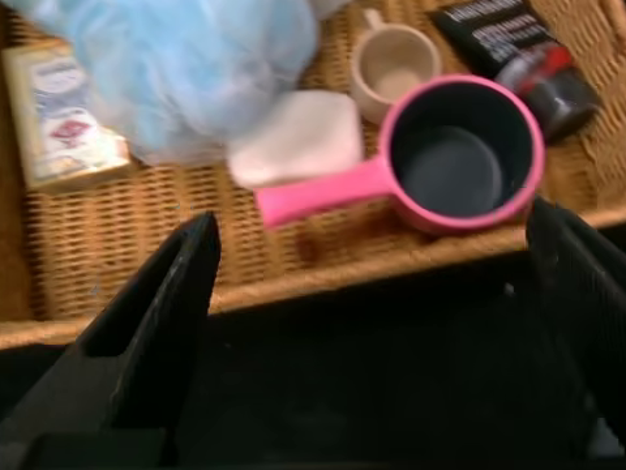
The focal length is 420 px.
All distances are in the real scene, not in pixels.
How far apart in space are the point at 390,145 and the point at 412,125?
0.129 ft

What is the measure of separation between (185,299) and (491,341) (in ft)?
0.77

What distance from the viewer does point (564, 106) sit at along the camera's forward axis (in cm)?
24.7

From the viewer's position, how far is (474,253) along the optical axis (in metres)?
0.22

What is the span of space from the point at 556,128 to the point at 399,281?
0.14 metres

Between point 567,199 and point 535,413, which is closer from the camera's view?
point 535,413

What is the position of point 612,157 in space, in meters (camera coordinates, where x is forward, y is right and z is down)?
(0.262, 0.196, -0.051)

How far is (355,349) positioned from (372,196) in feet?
0.34

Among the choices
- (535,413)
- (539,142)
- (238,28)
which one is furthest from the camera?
(535,413)

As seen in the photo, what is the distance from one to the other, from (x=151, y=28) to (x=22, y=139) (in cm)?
14.1

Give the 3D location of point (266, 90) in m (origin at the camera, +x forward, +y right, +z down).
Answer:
(0.221, -0.024, -0.075)

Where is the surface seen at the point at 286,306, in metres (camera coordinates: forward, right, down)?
(0.279, -0.017, 0.047)

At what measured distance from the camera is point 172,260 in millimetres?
101

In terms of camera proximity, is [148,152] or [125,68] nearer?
[125,68]

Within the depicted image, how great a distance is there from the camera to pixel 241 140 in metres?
0.26

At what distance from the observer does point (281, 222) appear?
0.726 ft

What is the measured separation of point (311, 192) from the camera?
8.72 inches

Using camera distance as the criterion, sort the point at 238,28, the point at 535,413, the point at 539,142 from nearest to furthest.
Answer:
the point at 238,28, the point at 539,142, the point at 535,413

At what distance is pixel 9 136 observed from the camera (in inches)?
11.17

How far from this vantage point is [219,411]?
266 mm

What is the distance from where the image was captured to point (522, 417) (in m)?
0.26

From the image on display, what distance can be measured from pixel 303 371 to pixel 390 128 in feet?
0.52

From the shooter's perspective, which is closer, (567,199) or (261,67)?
(261,67)
